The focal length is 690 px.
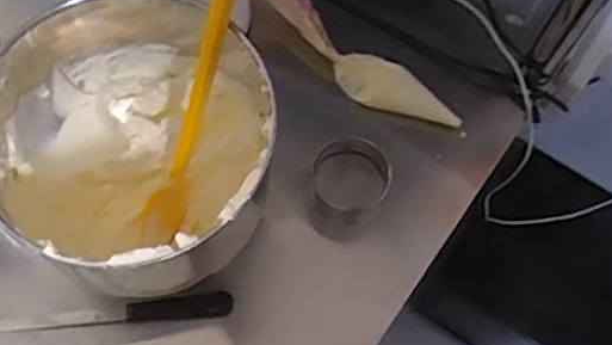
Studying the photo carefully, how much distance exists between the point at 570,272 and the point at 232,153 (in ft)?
2.913

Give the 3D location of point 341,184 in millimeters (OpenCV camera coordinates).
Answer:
(35, 13, 704)

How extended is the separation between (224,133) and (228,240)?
0.328 ft

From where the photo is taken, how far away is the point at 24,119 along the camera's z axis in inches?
22.99

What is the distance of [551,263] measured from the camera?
1267 mm

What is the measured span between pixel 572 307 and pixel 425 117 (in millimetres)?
744

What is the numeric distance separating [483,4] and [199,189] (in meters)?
0.354

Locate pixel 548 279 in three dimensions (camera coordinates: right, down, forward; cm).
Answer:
(43.4, 19.6, 127.9)

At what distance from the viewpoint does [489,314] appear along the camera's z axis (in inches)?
50.93

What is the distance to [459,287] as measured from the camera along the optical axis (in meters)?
1.283

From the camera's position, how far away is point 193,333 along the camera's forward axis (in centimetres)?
60.4

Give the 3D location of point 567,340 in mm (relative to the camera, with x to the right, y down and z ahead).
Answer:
(478, 312, 1300)

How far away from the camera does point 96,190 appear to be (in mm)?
609

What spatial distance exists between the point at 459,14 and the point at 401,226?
40.6 centimetres

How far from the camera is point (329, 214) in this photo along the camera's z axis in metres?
0.680

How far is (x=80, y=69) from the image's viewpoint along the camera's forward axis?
60.6 cm

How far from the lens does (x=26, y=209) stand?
55.1 centimetres

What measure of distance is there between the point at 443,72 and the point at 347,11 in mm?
122
